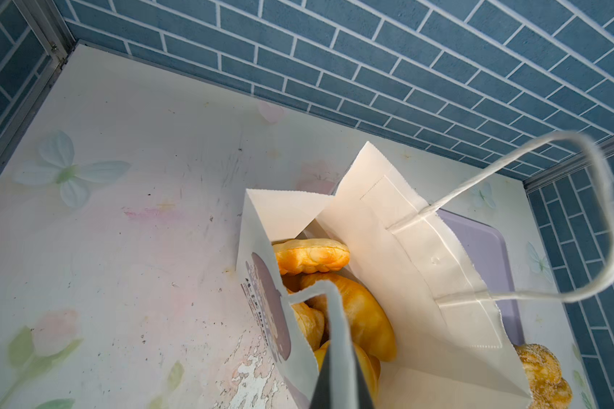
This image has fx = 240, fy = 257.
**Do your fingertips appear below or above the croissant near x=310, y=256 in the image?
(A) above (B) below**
B

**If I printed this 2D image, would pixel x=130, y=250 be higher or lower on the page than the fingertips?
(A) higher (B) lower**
A

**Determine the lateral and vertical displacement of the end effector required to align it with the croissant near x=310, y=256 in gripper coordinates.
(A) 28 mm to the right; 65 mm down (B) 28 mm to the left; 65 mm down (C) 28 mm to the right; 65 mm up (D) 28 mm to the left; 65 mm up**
B

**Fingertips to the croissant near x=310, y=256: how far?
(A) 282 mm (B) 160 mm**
B

